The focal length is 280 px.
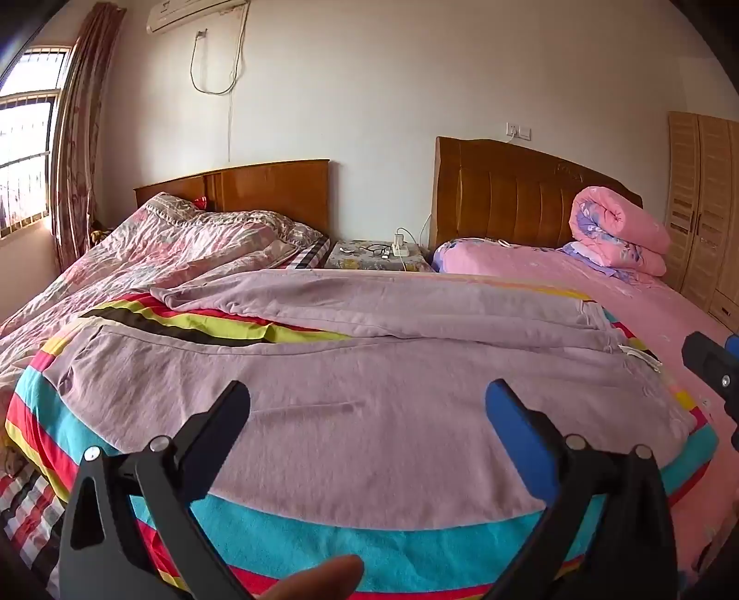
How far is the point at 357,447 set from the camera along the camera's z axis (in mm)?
228

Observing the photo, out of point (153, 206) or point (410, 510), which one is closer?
point (410, 510)

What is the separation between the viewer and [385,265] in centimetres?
133.4

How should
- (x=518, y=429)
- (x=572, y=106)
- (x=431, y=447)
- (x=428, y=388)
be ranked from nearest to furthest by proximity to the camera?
(x=518, y=429)
(x=431, y=447)
(x=428, y=388)
(x=572, y=106)

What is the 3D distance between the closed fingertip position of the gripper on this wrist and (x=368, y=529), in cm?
13.8

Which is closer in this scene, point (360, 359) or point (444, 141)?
point (360, 359)

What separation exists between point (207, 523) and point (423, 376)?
0.267 metres

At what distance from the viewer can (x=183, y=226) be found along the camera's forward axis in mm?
1325

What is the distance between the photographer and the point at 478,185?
1.382 meters

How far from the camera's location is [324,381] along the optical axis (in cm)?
29.9

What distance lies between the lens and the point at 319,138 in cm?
142.9

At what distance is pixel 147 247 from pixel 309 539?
5.346ft

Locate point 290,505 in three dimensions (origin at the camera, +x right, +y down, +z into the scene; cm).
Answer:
(-5.9, 15.3, 17.1)

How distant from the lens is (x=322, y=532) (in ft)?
0.523

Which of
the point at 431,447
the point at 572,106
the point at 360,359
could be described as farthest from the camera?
the point at 572,106

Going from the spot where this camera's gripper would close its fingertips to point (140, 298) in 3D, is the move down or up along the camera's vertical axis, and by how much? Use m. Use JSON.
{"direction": "up", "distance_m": 0.044}

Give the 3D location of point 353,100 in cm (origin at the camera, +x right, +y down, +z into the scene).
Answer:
(-8.8, -115.4, 132.5)

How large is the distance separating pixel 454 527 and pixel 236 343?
1.112ft

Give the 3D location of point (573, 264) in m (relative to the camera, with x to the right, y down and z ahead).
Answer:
(1.039, -0.198, 1.168)

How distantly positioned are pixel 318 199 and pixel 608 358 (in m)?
1.557

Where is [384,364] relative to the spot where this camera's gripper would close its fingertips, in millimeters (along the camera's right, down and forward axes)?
(19, 36, 194)

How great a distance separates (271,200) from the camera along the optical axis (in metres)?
1.541

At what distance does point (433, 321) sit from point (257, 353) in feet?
0.765

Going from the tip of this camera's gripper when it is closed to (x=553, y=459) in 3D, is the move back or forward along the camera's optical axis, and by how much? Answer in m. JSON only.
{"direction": "back", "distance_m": 0.074}

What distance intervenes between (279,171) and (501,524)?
1.726m

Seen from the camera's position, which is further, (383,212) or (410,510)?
(383,212)

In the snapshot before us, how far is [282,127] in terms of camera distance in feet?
4.565
